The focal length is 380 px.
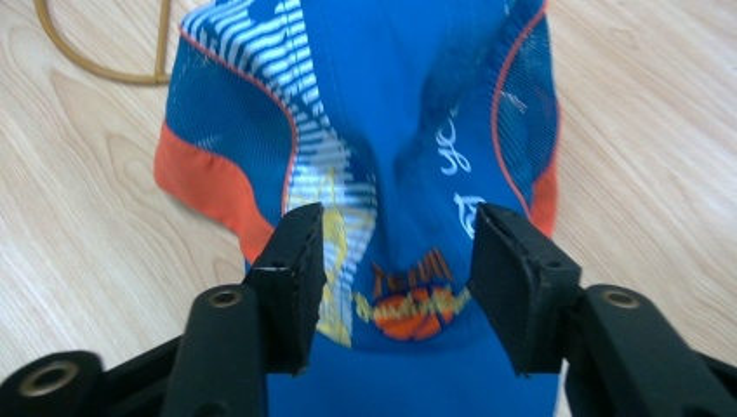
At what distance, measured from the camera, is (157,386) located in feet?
0.202

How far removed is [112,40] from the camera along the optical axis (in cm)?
22.7

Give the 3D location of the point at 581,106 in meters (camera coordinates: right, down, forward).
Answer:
(0.130, -0.061, 0.228)

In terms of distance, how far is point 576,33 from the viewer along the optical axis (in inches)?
9.50

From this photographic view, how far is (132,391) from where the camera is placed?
2.37 inches

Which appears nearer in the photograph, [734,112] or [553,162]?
[553,162]

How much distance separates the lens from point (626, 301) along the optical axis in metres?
0.065

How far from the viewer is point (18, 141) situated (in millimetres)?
209

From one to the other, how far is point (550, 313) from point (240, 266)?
0.159 metres

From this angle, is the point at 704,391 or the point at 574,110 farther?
the point at 574,110

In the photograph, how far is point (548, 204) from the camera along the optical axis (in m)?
0.205

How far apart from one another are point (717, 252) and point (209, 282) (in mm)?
274

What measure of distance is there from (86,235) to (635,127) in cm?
31.6

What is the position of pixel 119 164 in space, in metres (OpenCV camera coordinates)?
(-0.137, -0.024, 0.207)

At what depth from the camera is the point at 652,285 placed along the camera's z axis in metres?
0.201

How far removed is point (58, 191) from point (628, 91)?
0.336 metres

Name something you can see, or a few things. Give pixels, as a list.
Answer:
- cap [409,113]
